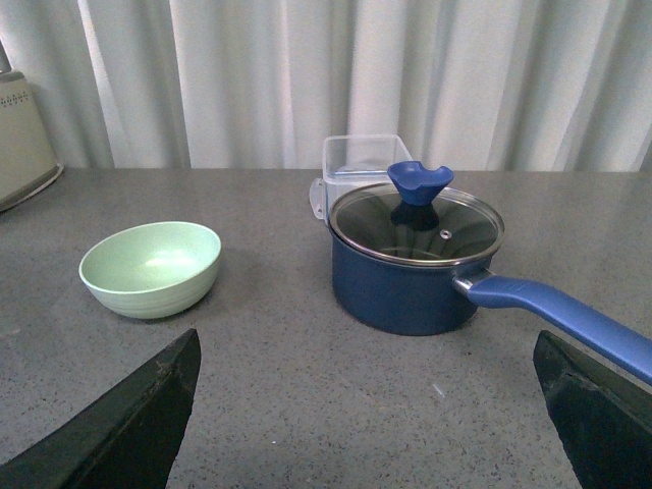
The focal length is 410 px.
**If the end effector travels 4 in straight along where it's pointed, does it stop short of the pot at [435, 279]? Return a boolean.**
true

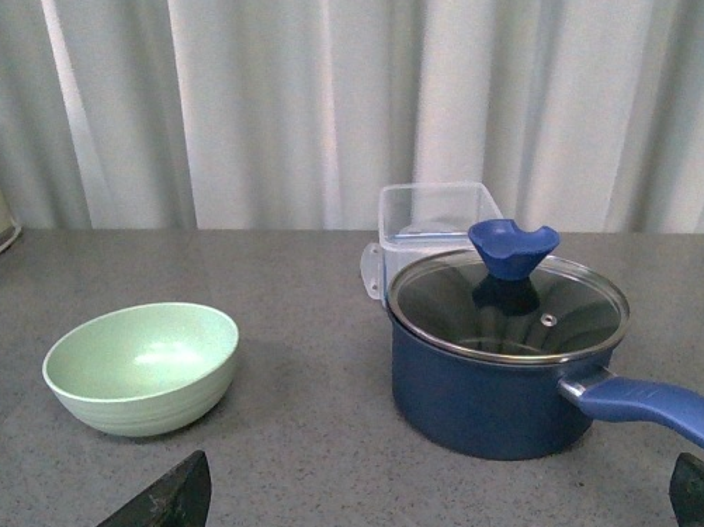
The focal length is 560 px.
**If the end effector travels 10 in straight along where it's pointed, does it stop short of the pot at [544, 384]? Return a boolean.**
false

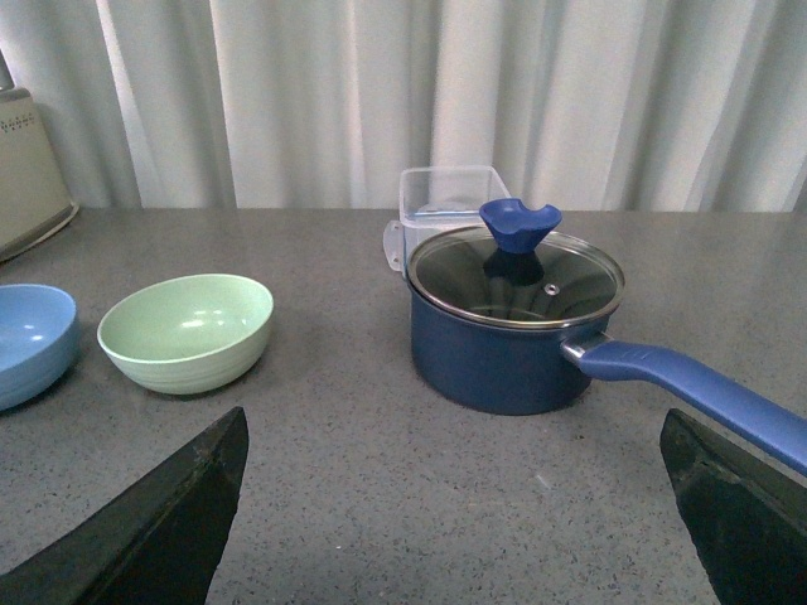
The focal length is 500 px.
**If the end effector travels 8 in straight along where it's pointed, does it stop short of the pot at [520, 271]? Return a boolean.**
true

